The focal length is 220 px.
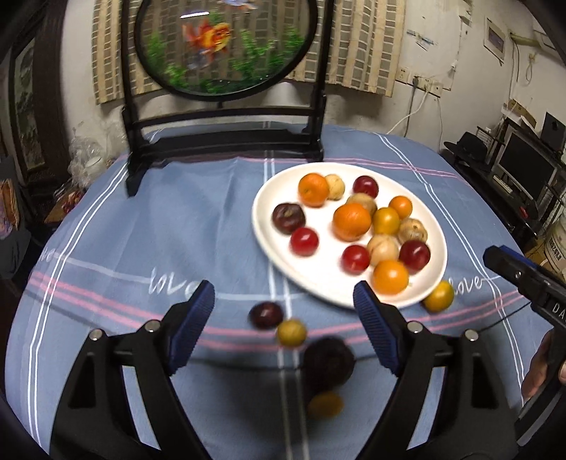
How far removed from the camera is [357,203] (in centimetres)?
24.4

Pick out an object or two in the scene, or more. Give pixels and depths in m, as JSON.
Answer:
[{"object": "blue tablecloth", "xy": [170, 247], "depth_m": 0.231}, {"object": "white plate", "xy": [269, 244], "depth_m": 0.219}]

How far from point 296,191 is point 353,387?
257mm

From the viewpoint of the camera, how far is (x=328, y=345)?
15.2cm

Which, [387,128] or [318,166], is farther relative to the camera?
[387,128]

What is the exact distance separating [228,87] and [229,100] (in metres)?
0.023

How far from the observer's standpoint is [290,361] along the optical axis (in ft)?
0.524

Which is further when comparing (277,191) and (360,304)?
(277,191)

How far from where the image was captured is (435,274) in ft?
0.643

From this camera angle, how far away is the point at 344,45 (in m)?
0.655

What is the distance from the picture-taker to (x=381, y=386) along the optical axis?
0.457ft

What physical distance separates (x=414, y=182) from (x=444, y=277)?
21.8cm

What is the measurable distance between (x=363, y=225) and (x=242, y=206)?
0.515ft

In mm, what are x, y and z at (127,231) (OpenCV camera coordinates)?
(-214, 10, 245)

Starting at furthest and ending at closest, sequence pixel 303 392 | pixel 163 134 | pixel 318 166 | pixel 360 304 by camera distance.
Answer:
1. pixel 163 134
2. pixel 318 166
3. pixel 303 392
4. pixel 360 304

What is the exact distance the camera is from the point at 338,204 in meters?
0.311

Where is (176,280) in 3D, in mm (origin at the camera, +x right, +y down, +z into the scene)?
(-110, 58, 202)

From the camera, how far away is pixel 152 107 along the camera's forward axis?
32.53 inches
